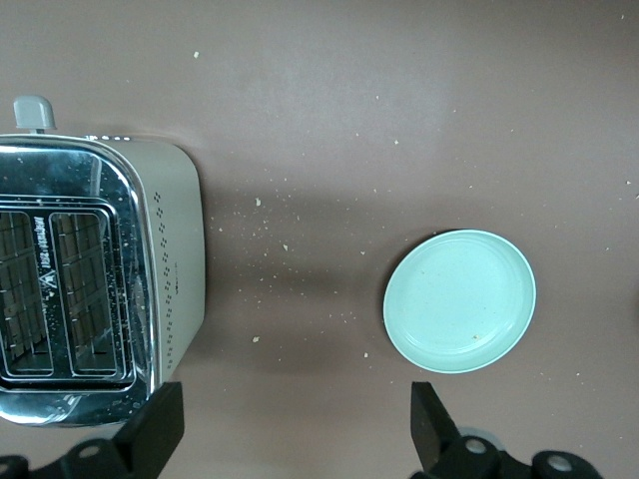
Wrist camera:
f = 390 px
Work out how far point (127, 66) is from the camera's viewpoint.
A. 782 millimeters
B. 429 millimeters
B
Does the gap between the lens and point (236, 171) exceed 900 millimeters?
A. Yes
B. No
B
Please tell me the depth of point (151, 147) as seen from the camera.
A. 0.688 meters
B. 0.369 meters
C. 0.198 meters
B
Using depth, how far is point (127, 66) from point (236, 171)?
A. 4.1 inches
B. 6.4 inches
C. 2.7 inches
B
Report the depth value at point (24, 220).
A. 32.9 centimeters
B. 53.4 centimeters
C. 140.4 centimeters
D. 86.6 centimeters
A
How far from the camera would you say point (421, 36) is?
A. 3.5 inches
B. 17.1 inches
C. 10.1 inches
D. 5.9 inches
B
